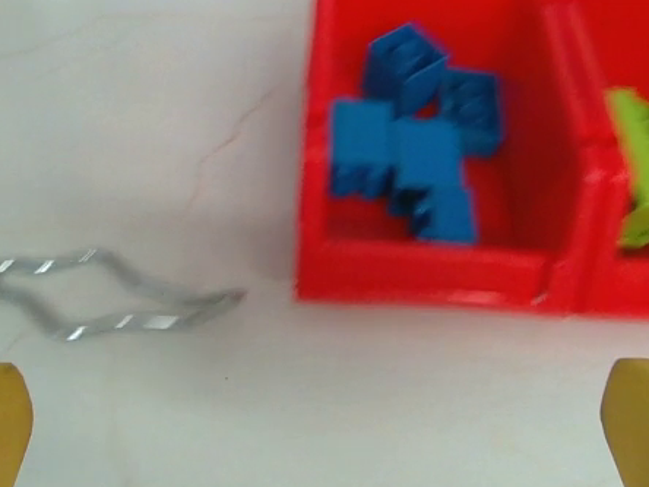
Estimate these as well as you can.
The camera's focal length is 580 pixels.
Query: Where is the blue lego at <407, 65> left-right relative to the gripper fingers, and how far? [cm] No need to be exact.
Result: To line the gripper up with the blue lego at <407, 65>, it needs to move 5 cm right.
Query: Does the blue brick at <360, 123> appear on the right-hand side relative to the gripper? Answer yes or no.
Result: yes
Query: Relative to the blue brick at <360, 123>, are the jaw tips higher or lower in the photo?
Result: In the photo, the jaw tips appear lower than the blue brick at <360, 123>.
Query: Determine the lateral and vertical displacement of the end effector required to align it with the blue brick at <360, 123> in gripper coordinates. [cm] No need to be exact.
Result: To center the blue brick at <360, 123> on the tool axis, the gripper moves 2 cm right and 3 cm down.
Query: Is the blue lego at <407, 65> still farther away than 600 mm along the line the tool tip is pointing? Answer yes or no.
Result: no
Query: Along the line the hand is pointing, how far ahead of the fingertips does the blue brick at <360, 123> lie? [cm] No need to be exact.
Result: The along-axis distance from the fingertips to the blue brick at <360, 123> works out to 20 cm.
